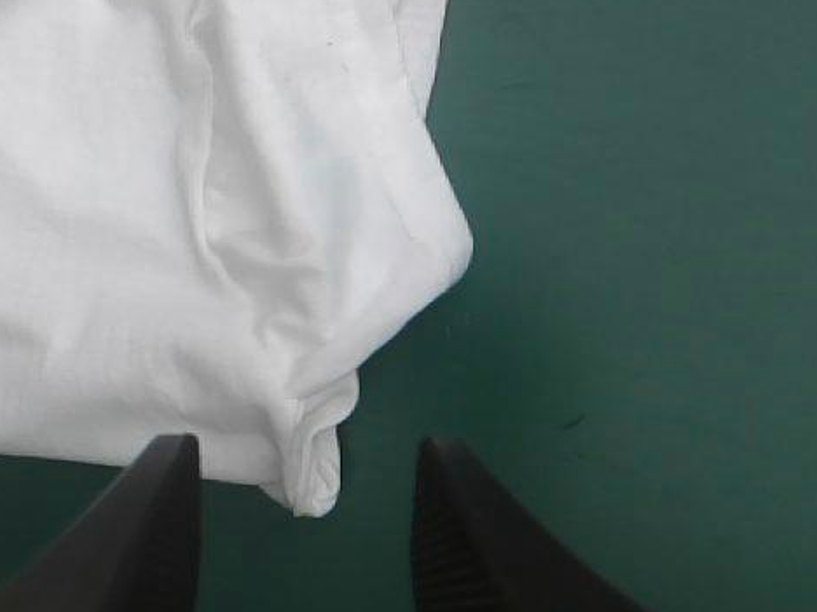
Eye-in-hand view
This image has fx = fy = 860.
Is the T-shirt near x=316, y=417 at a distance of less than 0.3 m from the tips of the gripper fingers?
yes
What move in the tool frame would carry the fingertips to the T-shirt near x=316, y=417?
0.004 m to the right, then 0.055 m down, then 0.117 m forward
